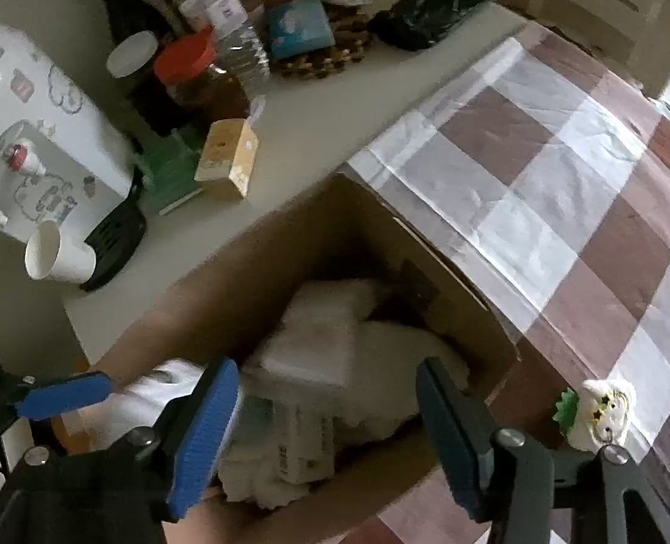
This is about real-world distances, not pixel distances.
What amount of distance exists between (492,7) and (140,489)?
64.9 cm

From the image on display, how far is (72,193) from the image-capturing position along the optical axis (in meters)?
0.355

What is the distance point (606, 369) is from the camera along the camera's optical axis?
28.5 cm

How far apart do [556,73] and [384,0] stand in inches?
10.79

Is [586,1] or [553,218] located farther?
[586,1]

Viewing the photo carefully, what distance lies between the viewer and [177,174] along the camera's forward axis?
418 millimetres

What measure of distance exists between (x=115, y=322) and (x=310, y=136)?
31.8 cm

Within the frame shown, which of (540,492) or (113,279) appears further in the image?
(113,279)

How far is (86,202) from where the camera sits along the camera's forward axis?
37.9 cm

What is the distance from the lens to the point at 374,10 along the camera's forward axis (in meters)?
0.454

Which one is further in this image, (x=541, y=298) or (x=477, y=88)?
(x=477, y=88)

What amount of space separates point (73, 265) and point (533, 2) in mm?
1267

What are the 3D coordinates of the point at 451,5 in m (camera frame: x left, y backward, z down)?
(-0.166, -0.415, -0.371)

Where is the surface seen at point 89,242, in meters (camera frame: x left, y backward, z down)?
(0.315, -0.410, -0.036)

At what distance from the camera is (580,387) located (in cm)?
27.3

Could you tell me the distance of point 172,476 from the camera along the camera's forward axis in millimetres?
63

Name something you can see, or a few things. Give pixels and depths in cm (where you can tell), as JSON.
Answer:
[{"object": "small plush toy", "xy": [599, 409], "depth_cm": 24.8}, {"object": "water bottle", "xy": [215, 10]}, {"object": "brown-and-white checked cloth", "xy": [608, 231], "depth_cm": 32.0}, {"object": "paper cup", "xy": [56, 258], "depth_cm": 32.4}, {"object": "water dispenser", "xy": [0, 126]}, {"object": "black bag", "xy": [430, 10], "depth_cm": 41.4}]

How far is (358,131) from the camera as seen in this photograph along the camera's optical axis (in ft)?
1.317
